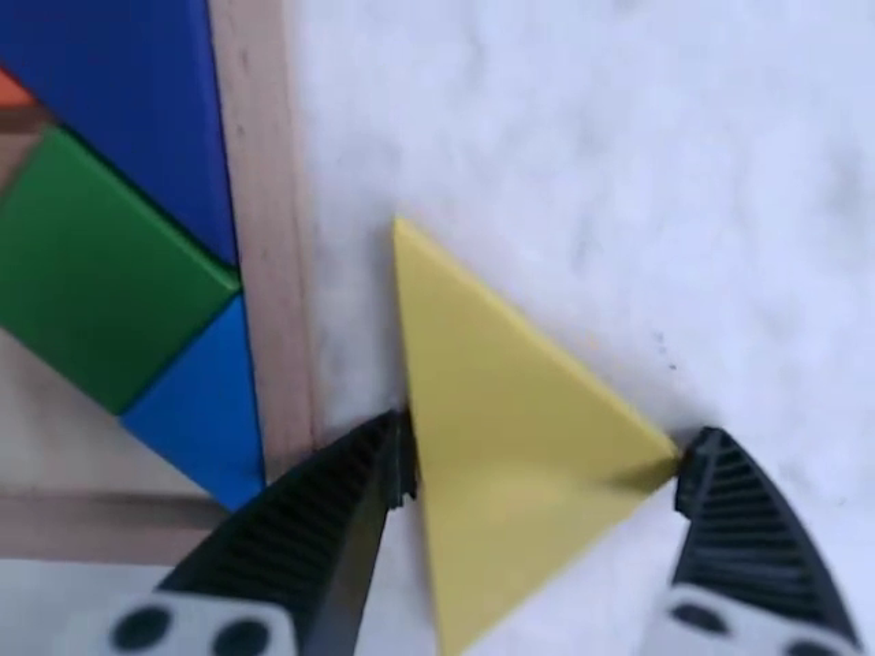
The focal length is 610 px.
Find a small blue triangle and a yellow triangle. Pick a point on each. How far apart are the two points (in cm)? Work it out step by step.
Small blue triangle: at (193, 412), depth ≈ 10.7 cm
Yellow triangle: at (506, 466), depth ≈ 11.3 cm
Difference in the image plane ≈ 5.6 cm
Depth difference = 11.3 - 10.7 = 0.6 cm
Straight-line distance = sqrt(difference in the image plane^2 + depth difference^2) = sqrt(5.6^2 + 0.6^2) = 5.6 cm
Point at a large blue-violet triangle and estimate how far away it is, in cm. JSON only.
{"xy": [125, 96], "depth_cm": 8.7}
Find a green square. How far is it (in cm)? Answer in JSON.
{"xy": [96, 261], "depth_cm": 9.7}
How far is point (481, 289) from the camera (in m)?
0.102
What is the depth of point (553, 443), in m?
0.111
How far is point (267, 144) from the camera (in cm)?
9.0
